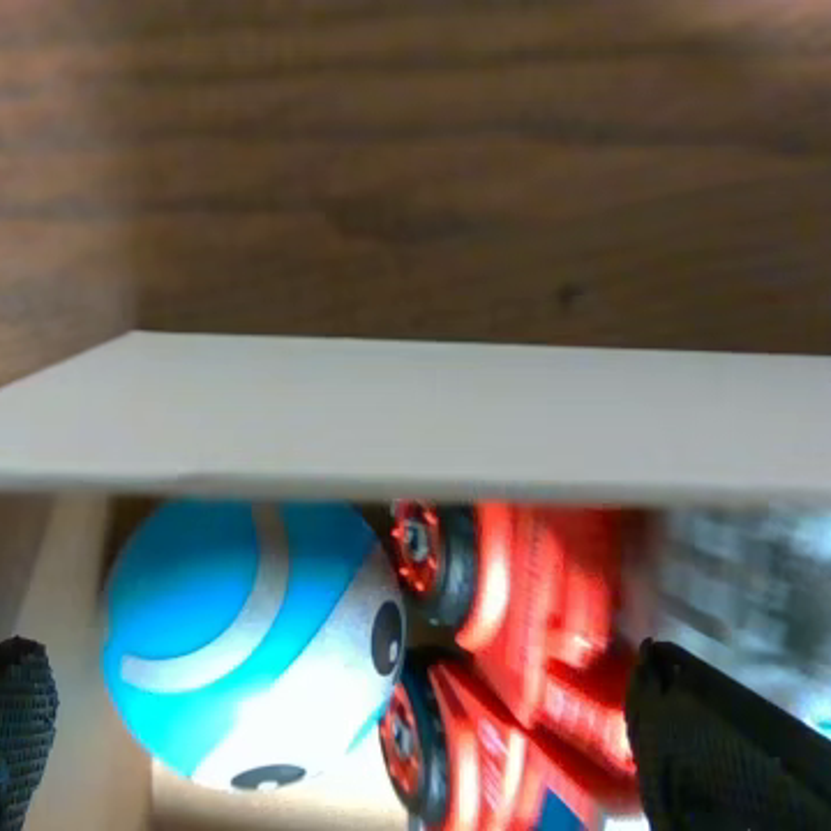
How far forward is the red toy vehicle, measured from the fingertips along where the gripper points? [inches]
1.4 inches.
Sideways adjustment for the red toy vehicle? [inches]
1.3 inches right.
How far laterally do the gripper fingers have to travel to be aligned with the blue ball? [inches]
0.4 inches left.
